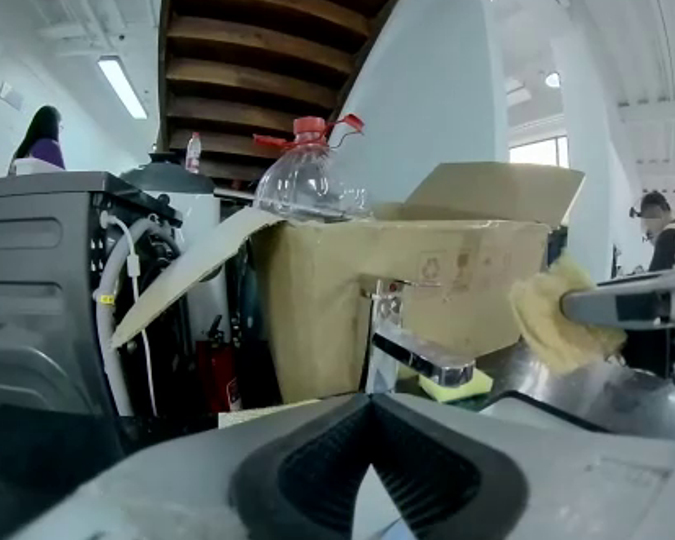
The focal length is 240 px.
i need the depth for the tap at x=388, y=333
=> approx. 9.9 in
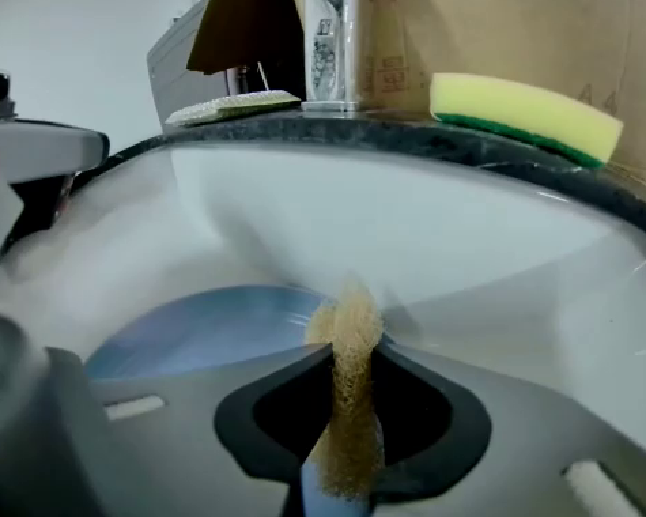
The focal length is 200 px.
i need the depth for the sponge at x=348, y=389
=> approx. 3.6 in
